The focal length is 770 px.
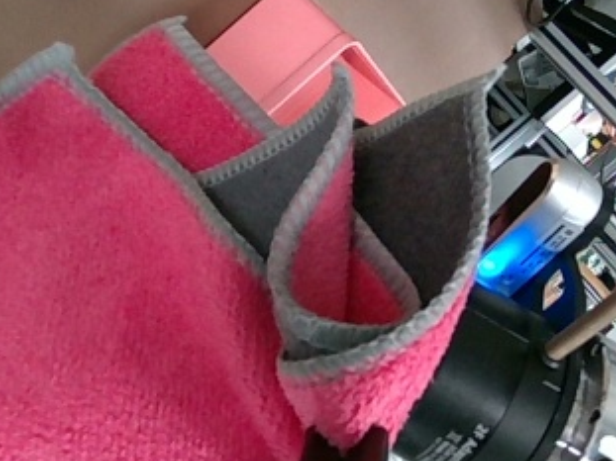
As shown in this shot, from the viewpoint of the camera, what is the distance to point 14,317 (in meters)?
0.198

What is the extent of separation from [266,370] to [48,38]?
1.737 feet

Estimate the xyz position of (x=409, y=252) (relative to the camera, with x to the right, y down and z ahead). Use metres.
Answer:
(0.024, 0.005, 0.182)

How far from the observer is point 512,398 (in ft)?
0.834

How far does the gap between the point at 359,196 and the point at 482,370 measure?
9.2 centimetres

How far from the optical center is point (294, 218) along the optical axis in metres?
0.173

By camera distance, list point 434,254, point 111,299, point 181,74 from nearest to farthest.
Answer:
point 434,254 < point 111,299 < point 181,74

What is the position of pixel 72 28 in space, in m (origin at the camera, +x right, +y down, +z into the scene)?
(-0.192, -0.166, 0.642)

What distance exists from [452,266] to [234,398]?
58mm

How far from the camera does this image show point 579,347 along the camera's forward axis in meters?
0.264

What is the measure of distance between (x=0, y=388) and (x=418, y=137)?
0.116 metres

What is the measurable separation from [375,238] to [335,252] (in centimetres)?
1.2

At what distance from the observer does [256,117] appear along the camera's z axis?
0.212 metres

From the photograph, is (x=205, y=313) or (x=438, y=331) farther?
(x=205, y=313)

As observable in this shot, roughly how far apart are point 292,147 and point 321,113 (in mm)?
11

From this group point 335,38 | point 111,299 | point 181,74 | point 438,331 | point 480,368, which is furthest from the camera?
point 335,38

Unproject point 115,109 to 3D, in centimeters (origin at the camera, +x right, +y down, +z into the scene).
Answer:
(-5.2, -3.3, 21.3)

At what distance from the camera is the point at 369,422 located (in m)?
0.154

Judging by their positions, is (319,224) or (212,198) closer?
(319,224)

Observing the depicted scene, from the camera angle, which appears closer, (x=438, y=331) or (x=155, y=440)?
(x=438, y=331)

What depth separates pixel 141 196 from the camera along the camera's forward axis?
0.670 feet

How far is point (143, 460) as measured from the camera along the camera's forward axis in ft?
0.600

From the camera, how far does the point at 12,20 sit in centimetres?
59.7
